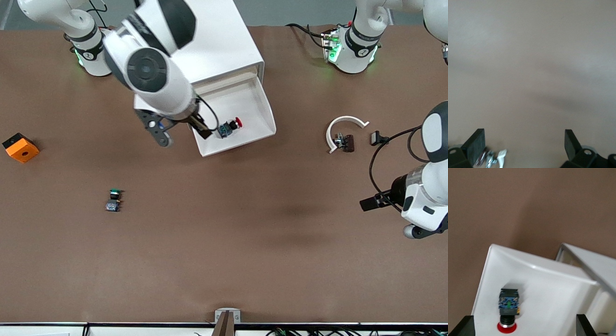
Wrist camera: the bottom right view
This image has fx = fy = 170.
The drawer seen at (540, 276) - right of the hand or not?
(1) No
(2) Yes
2
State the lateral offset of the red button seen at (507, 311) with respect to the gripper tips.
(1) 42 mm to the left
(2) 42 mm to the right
1
